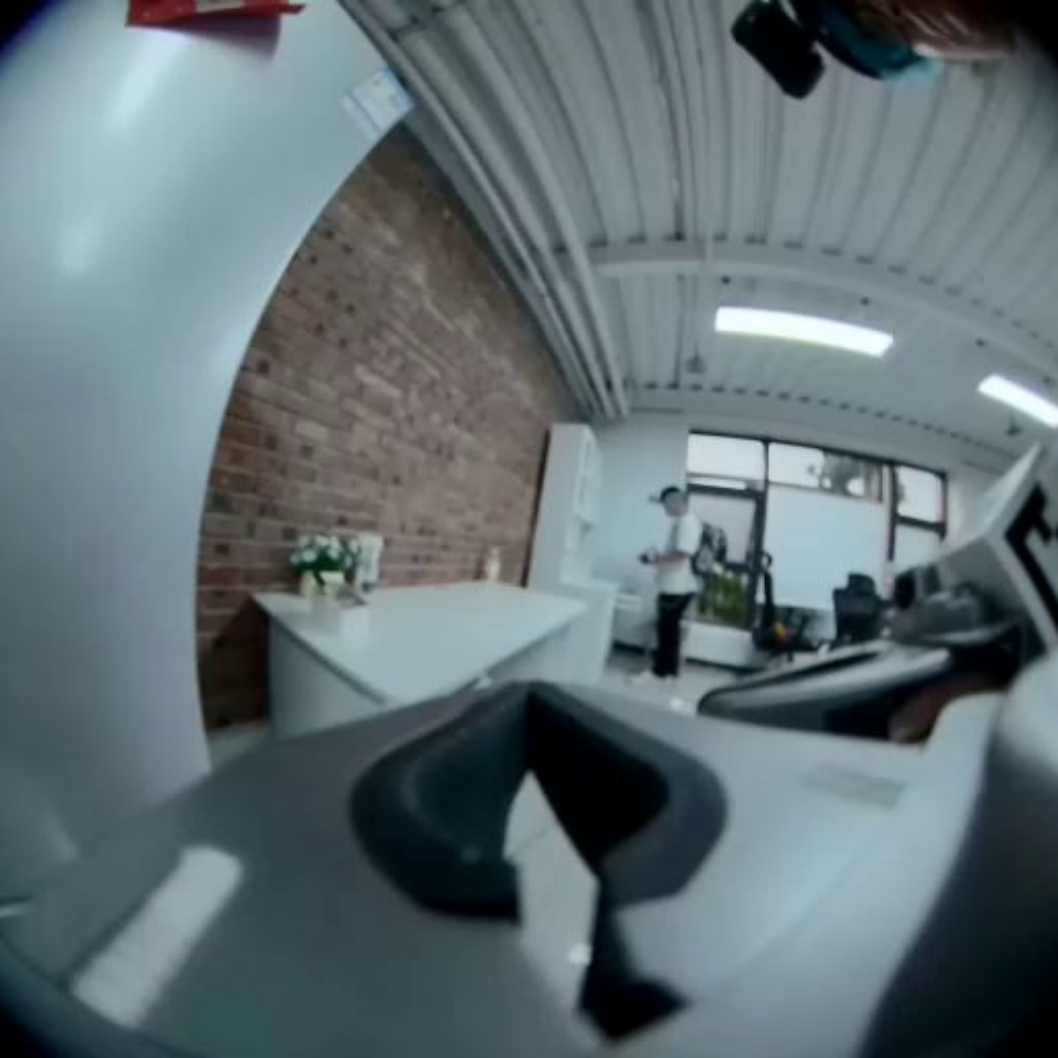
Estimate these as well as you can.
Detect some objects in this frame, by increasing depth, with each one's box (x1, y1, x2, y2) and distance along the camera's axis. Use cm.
- green potted plant: [289, 535, 357, 599]; 76.6 cm
- white shelf cabinet: [527, 424, 616, 682]; 212.9 cm

